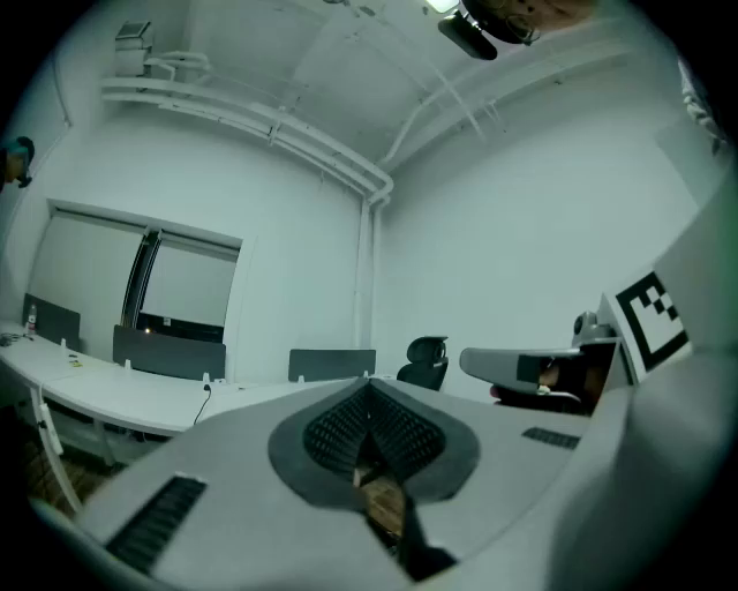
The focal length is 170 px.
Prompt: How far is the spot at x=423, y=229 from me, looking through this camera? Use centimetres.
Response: Estimated at 174.3 centimetres.

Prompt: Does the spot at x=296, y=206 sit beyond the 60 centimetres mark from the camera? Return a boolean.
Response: True

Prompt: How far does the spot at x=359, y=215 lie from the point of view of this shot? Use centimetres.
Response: About 197.0 centimetres.

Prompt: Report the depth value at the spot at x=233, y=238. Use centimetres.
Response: Roughly 109.9 centimetres.

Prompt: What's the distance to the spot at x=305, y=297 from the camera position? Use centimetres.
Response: Roughly 141.3 centimetres.

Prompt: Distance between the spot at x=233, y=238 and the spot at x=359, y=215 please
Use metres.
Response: Around 1.369 metres.

